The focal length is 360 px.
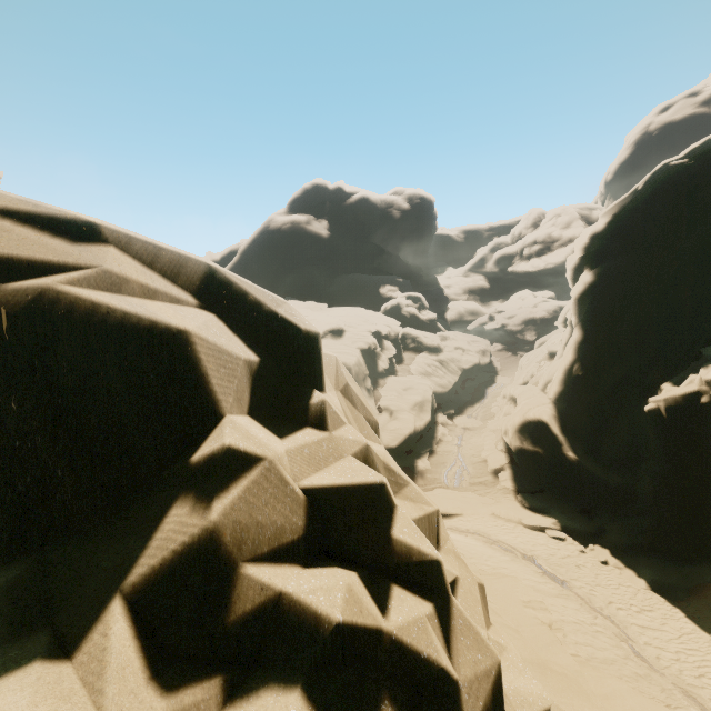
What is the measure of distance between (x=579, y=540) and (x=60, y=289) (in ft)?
80.7

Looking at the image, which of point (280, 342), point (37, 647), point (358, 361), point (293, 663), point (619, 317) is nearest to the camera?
point (37, 647)

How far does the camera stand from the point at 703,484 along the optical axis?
48.8 feet

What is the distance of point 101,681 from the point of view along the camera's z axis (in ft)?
3.84

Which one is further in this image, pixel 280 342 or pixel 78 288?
pixel 280 342

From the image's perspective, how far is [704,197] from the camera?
18406 millimetres

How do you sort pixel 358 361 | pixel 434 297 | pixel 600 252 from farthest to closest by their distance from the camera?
pixel 434 297, pixel 358 361, pixel 600 252

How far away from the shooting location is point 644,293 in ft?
63.8

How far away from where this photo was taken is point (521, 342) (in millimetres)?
54438

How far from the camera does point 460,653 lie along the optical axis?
2.04 meters

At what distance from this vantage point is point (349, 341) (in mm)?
35625

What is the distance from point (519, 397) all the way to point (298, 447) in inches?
1164

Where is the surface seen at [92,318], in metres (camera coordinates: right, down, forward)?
(-1.28, -0.18, 1.73)

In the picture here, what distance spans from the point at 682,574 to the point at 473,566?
9.40 m

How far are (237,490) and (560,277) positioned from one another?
283 feet

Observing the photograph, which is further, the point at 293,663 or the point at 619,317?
the point at 619,317

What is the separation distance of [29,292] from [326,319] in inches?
1482

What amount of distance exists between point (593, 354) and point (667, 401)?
20.3 feet

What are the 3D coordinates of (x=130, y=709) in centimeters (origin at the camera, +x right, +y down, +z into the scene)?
(-73, 115, 115)

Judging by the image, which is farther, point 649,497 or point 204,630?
point 649,497

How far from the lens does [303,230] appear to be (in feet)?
224

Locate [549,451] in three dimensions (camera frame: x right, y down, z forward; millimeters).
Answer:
(12423, 6158, 22781)

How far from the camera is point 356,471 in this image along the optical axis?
2.34 metres
